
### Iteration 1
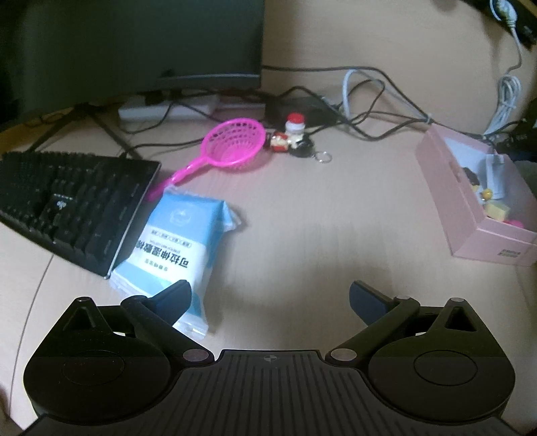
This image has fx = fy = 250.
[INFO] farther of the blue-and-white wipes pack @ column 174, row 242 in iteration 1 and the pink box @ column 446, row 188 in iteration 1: The pink box

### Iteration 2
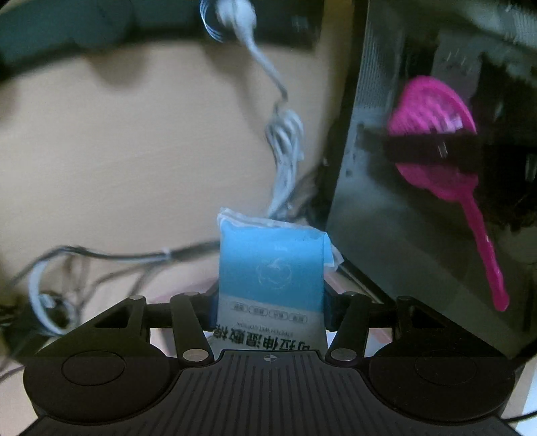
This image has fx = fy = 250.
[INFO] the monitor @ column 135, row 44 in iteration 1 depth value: 18.9 centimeters
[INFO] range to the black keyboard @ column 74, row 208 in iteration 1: 17.8 centimeters
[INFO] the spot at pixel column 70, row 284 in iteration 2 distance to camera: 21.6 centimeters
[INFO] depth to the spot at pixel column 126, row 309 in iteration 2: 8.3 centimeters
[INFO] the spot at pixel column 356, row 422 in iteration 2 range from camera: 3.8 centimeters
